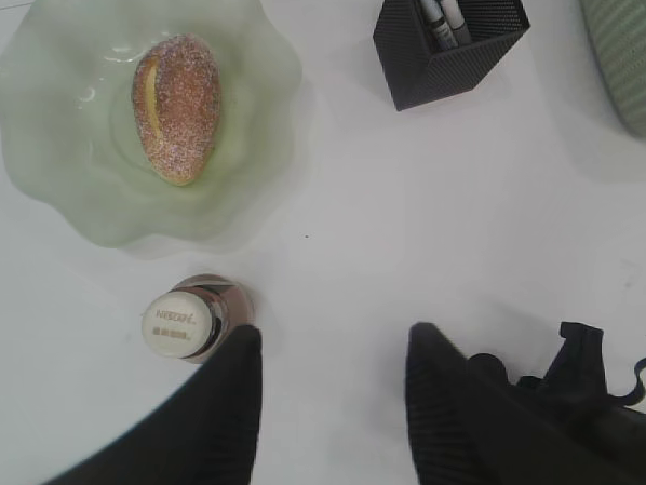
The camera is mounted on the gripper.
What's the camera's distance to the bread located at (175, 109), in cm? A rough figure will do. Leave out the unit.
37
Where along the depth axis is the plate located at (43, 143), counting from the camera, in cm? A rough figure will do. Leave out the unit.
39
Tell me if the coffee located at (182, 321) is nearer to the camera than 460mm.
Yes
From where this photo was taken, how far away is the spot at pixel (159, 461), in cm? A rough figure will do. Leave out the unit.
7
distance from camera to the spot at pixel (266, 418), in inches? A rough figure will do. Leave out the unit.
17
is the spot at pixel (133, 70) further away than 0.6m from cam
No
